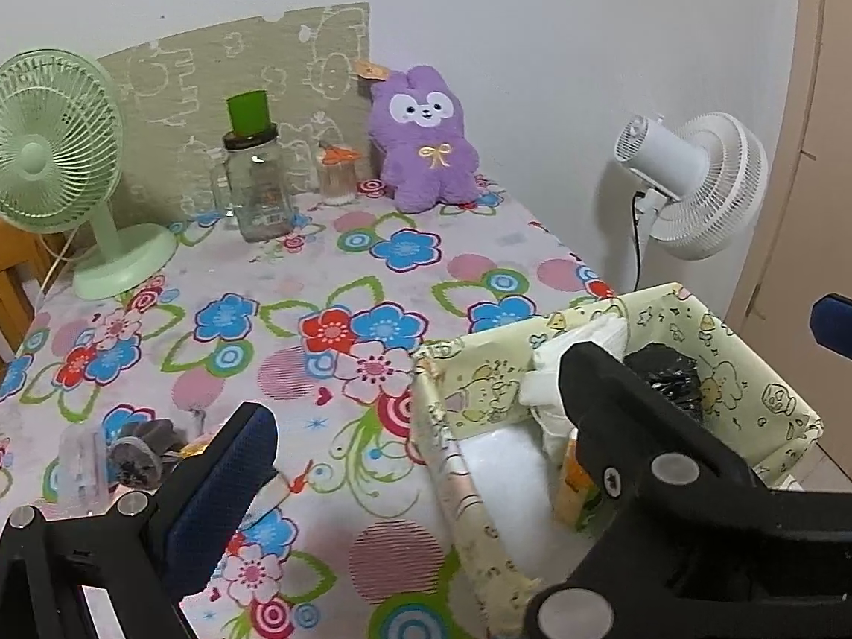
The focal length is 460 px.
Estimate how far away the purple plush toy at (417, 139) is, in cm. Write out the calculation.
Actual size ≈ 11.7 cm
Edges: (382, 149), (463, 128)
Size in the image = √((463 − 382)² + (149 − 128)²) = 84 px
Distance from the camera = focal length × actual size / size in the image = 460 × 11.7 / 84 = 64.1 cm
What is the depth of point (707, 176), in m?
0.712
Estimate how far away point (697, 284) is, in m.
1.249
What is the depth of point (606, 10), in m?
0.705
